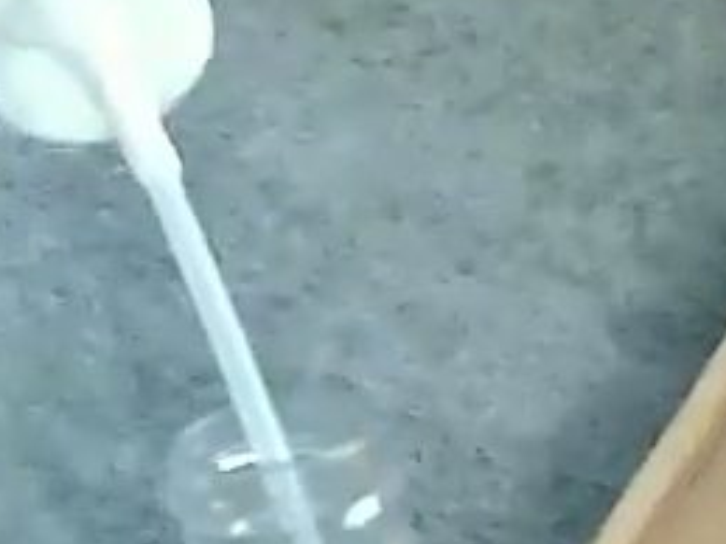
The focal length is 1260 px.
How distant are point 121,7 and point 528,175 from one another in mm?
185

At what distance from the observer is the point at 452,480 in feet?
0.806

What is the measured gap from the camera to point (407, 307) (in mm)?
275

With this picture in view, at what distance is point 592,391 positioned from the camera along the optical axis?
26.3cm

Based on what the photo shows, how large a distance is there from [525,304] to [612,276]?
2.3cm

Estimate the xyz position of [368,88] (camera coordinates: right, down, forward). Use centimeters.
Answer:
(0.1, -4.5, 32.2)

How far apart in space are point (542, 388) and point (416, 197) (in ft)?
0.196

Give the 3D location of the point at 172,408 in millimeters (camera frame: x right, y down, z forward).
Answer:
(-38, 27, 253)

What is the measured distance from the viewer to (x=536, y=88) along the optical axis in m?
0.327

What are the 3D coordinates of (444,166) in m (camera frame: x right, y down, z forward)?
(0.019, -0.025, 0.305)

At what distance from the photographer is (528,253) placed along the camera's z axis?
28.8cm

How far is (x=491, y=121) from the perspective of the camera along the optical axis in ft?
1.038

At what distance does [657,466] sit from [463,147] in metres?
0.127

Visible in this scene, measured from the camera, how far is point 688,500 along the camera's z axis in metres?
0.244

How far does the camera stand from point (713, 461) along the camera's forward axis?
25.2 cm

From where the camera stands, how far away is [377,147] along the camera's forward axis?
30.8cm
